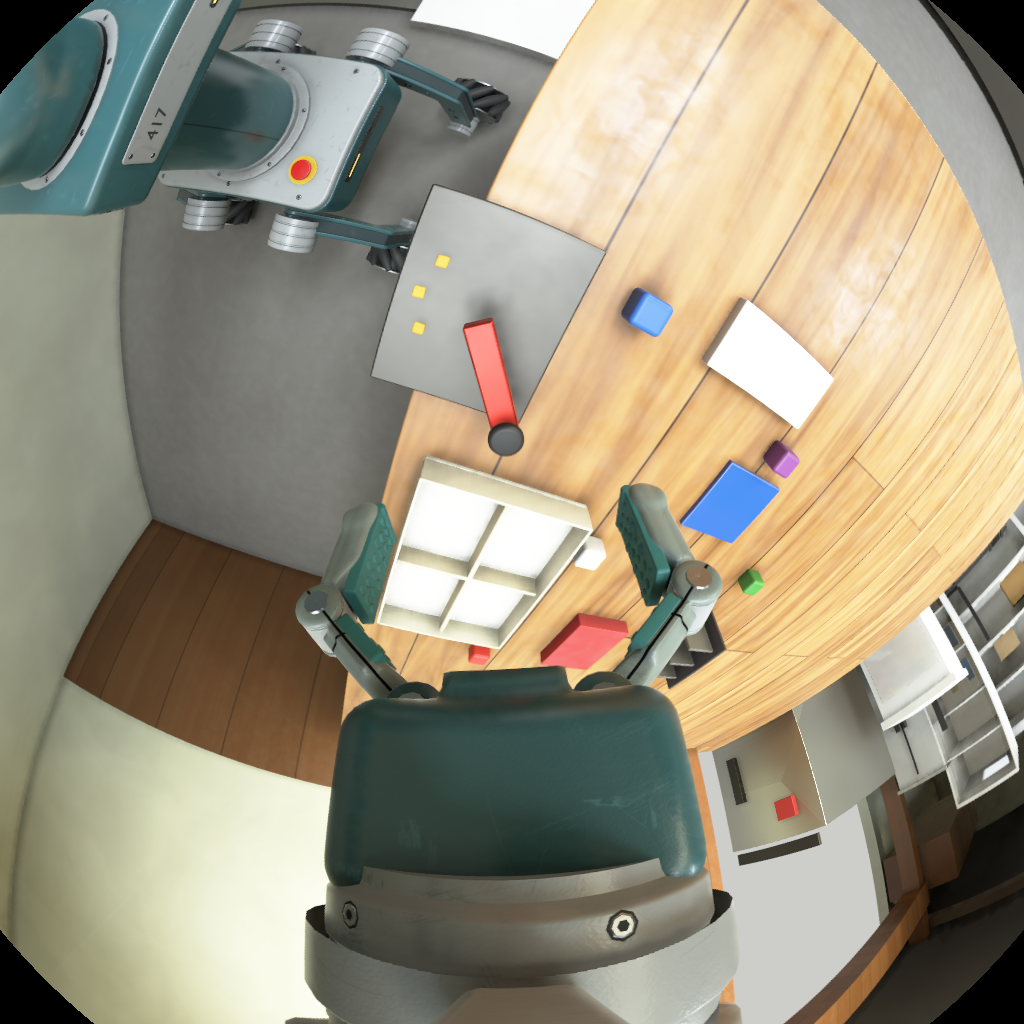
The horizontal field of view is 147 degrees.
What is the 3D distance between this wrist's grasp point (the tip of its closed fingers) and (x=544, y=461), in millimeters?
277

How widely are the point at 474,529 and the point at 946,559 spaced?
47.81 inches

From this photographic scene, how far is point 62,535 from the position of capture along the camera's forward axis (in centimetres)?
74.3

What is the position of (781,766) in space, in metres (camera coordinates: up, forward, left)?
(-1.150, 1.248, -1.218)

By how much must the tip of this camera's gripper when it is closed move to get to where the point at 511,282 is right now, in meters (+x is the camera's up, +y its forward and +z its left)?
(0.174, 0.148, -0.002)

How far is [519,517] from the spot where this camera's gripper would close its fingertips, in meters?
0.311

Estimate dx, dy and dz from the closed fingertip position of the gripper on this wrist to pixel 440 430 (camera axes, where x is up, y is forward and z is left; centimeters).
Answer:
(7.6, 24.2, 6.4)

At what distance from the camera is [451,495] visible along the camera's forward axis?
407 mm

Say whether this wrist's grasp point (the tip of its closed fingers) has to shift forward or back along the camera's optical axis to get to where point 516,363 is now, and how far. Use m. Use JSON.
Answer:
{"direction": "forward", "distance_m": 0.193}

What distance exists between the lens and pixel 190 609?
1.235 metres

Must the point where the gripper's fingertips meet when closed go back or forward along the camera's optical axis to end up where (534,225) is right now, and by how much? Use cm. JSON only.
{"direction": "forward", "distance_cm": 11.8}

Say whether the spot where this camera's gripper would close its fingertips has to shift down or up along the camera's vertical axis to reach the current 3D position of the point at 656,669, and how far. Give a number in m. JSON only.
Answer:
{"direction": "down", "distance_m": 0.033}

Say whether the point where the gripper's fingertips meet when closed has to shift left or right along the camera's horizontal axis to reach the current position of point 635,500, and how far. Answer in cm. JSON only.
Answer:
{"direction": "right", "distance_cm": 3.7}

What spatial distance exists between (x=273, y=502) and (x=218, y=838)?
127.3 centimetres

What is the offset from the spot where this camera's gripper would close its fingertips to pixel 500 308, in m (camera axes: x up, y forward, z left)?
(0.158, 0.161, 0.006)

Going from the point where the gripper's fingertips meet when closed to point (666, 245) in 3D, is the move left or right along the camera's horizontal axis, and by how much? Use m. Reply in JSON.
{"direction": "right", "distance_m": 0.125}

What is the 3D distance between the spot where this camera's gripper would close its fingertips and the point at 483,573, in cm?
36.0

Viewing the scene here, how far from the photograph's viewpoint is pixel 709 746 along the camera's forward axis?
1.379 meters

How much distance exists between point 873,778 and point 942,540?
175.8cm

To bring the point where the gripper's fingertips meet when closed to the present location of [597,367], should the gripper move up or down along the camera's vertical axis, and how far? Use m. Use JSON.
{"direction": "up", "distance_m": 0.125}
